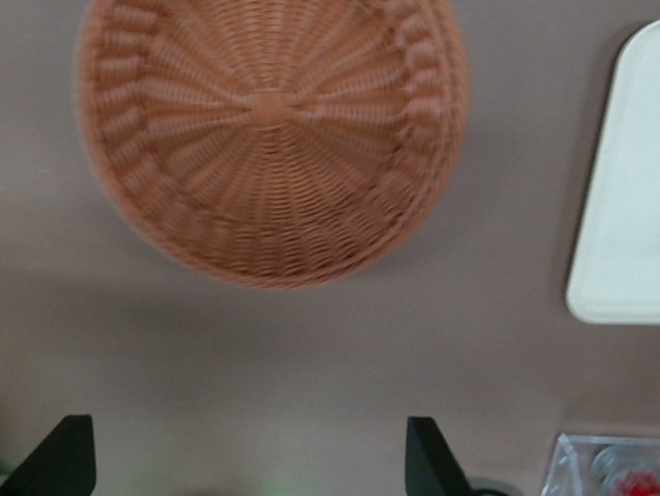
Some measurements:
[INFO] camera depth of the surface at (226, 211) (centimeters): 47.1
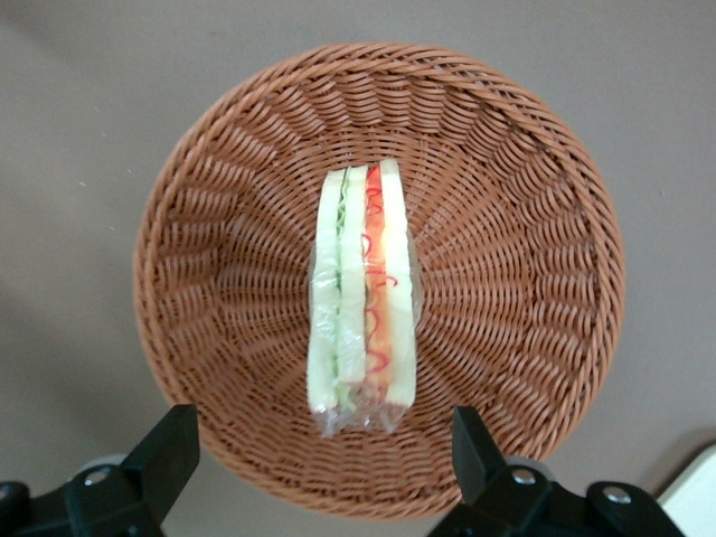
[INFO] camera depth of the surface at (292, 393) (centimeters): 31.4
